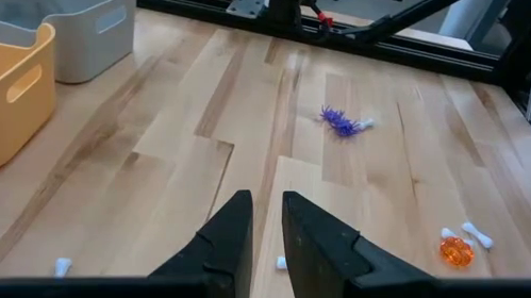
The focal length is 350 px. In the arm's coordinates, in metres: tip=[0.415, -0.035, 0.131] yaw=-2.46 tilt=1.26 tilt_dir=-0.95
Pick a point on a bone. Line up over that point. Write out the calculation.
Bone: at (485, 242)
Where the gripper would land: below the image
Error right in the image ≈ 0.217 m
Error up in the image ≈ 0.098 m
Image right, in the arm's axes = (cos(yaw), sin(yaw)) = (cos(-2.46), sin(-2.46)) = (-0.777, -0.630)
Image up, in the arm's axes = (-sin(yaw), cos(yaw)) = (0.630, -0.777)
Move = error right × image right + error up × image up = 0.217 × (-0.777, -0.630) + 0.098 × (0.630, -0.777) = (-0.107, -0.213) m
New position = tip + move = (0.415, -0.035) + (-0.107, -0.213) = (0.308, -0.248) m
Distance to move = √((-0.107)² + (-0.213)²) = 0.238 m
Lined up before the move (within 0.02 m)? 0.238 ≥ 0.02, so no
